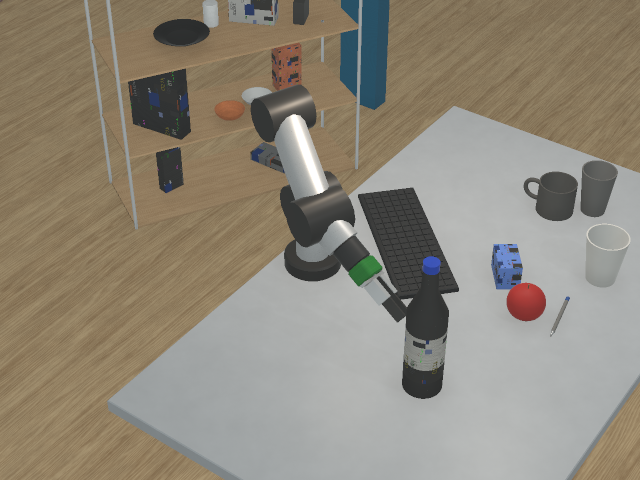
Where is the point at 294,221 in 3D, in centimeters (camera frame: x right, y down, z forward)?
(-4.9, -3.5, 220.8)

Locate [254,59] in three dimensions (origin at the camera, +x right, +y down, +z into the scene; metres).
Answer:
(-0.281, -0.773, 4.946)

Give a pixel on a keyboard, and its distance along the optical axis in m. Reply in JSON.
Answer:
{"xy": [404, 240], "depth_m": 2.495}

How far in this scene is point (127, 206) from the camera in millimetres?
4120

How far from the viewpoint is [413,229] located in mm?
2525

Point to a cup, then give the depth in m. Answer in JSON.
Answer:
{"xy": [596, 187], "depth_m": 2.526}

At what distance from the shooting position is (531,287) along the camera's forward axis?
229.2 cm

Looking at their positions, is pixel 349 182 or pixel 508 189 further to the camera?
pixel 349 182

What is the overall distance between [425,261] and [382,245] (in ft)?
1.616

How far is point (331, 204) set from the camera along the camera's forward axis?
2.184 metres

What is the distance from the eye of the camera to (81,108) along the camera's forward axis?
182.73 inches

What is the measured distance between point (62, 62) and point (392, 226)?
2.795 m

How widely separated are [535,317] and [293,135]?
599 mm

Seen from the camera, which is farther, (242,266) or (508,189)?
(242,266)

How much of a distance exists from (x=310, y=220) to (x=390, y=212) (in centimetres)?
44.9

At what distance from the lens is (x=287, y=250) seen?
2.440 metres

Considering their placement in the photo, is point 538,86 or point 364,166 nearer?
point 364,166

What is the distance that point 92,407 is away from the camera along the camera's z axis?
3375mm

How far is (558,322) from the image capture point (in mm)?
2308
